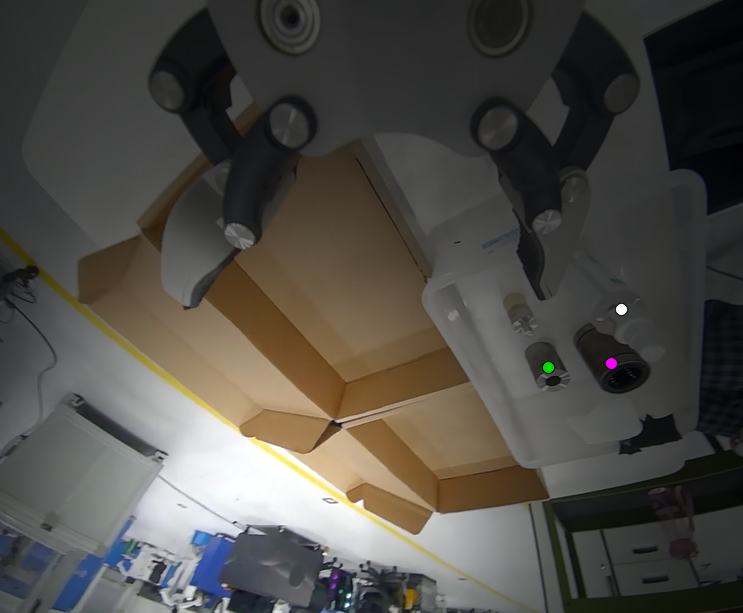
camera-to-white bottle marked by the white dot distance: 0.212 m
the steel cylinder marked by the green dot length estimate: 0.062 m
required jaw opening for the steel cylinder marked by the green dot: 0.036 m
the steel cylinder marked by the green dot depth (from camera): 0.326 m
